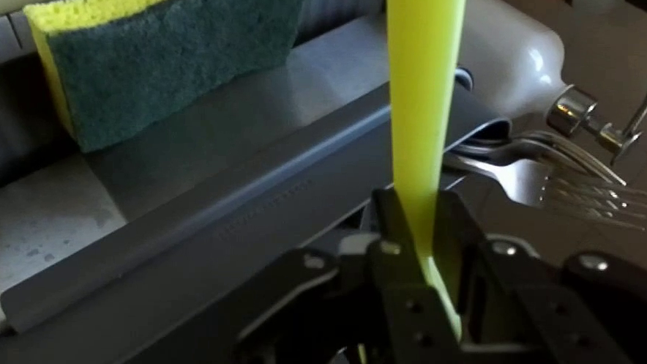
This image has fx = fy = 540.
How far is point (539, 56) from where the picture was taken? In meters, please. 0.339
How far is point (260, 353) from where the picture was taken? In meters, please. 0.099
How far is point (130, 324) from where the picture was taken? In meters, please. 0.200
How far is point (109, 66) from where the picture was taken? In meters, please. 0.204
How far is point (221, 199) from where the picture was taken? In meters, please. 0.229
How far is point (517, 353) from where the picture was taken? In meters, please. 0.096
